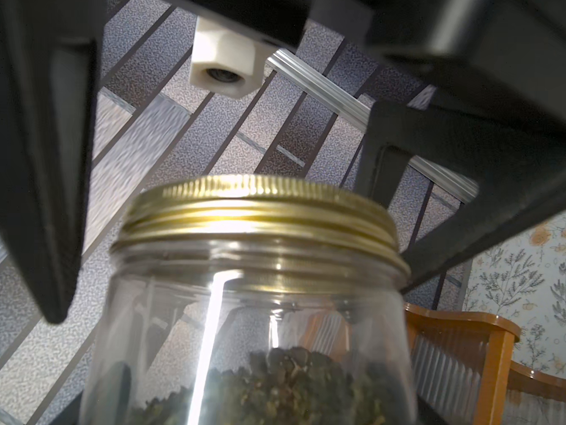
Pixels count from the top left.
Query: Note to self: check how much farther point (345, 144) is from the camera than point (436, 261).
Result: ~584 millimetres.
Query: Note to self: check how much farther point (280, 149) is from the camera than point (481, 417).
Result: ~305 millimetres.
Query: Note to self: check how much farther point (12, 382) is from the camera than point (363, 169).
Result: ~241 millimetres.
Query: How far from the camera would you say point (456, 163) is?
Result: ~92 millimetres.
